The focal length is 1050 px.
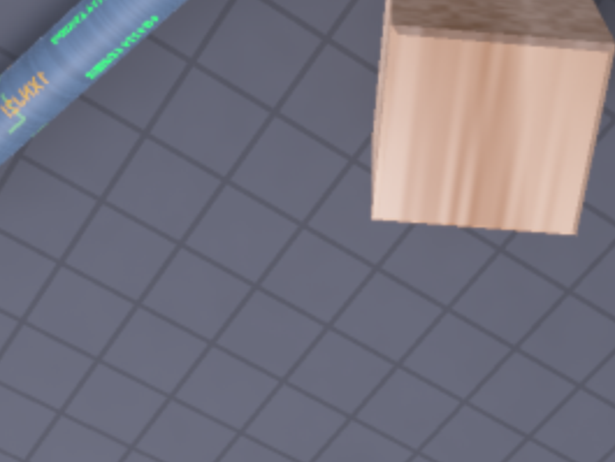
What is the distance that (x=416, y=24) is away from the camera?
0.171 metres

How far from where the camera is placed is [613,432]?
10.23 inches

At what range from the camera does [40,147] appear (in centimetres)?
22.7

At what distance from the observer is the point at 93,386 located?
10.29 inches

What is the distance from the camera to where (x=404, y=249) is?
0.235 metres

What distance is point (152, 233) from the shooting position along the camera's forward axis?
23.7 centimetres

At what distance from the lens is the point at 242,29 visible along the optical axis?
0.689 feet

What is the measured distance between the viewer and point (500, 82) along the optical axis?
0.173 m
